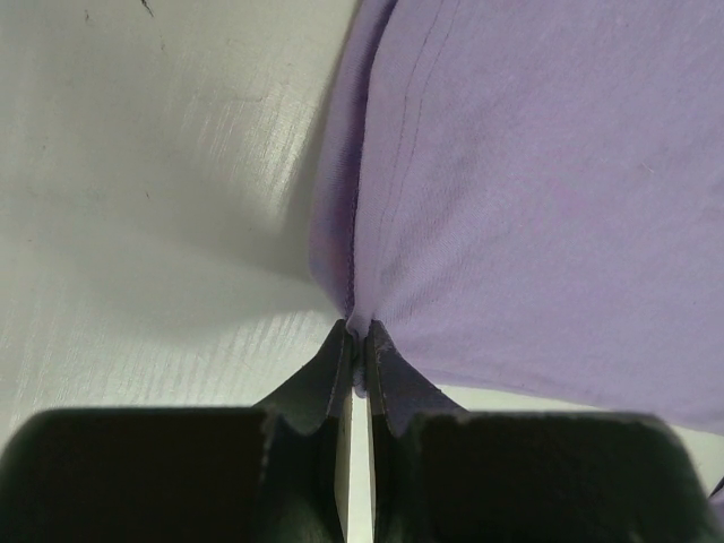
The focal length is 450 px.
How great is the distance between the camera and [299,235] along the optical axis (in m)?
0.146

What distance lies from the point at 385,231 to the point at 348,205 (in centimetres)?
1.7

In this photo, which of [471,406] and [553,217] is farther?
[471,406]

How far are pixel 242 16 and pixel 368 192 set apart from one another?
0.200ft

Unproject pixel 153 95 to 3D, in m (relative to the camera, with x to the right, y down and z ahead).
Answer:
(-0.054, -0.049, 0.116)

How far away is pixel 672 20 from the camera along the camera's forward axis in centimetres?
15.8

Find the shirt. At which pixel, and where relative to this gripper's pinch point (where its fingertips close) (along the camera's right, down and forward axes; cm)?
[475,204], offset (4.5, -4.4, 1.2)

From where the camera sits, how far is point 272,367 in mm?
163

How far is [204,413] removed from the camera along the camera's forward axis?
3.3 centimetres

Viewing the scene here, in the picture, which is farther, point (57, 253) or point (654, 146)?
point (654, 146)

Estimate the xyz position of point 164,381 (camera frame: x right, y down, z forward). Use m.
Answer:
(-0.067, 0.036, 0.151)

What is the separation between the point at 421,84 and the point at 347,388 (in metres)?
0.098

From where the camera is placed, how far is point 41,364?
13.4 cm

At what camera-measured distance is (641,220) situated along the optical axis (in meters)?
0.195

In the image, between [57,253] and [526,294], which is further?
[526,294]

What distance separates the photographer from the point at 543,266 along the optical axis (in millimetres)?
186

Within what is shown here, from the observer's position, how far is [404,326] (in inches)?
6.74

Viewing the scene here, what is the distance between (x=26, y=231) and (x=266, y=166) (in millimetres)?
67
